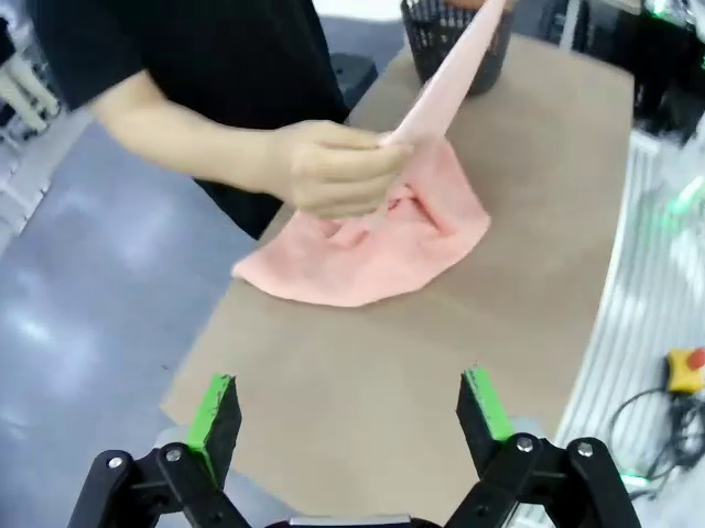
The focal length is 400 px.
### Please tell me the depth of point (681, 370) as seen from the camera. Give it in cm. Answer in JSON.
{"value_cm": 55.1}

### Find the real distance, not the image one, between point (537, 292) and point (220, 15). Give it in cm. Answer in JSON.
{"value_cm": 65.0}

### I want to know how far point (407, 385) is from the camera. Give it in cm. Answer in JSON.
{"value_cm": 57.7}

### Check which of point (393, 504) and point (140, 210) is farther from the camera. Answer in JSON.
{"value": "point (140, 210)"}

### please estimate depth for point (537, 292)
Give it in cm. Answer in JSON.
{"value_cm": 59.9}

### Which is closer to the camera if you compare point (220, 15) and point (41, 273)? Answer in JSON.
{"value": "point (220, 15)"}

